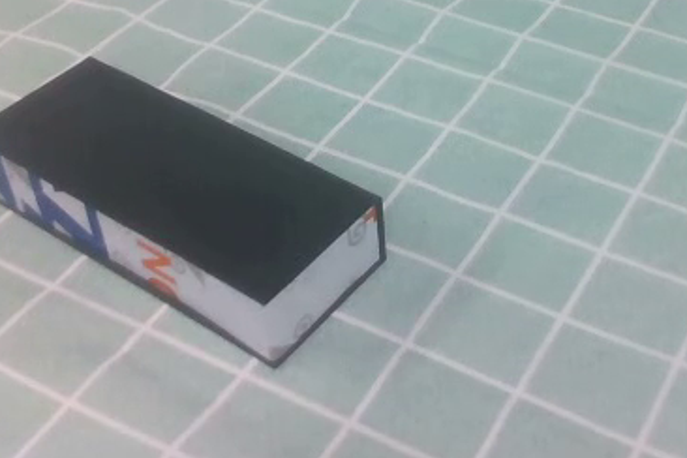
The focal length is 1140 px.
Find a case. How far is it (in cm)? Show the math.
Pixel: (177, 201)
Edges: (128, 276), (221, 120)
Size in the image = √((221 − 128)² + (276 − 120)²) = 182 px
Real size ≈ 7.4 cm
Distance = focal length × real size ÷ size in the image = 1140 × 7.4 ÷ 182 = 46.4 cm
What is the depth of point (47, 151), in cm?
47.8
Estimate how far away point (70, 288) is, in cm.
46.7
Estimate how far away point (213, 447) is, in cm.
40.9
